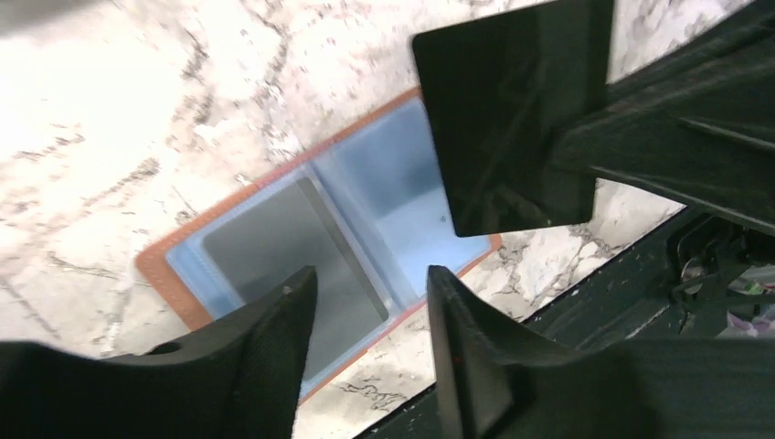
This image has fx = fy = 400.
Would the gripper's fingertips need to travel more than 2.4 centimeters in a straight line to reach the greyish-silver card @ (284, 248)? Yes.
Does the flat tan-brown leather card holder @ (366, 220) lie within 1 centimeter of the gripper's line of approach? No.
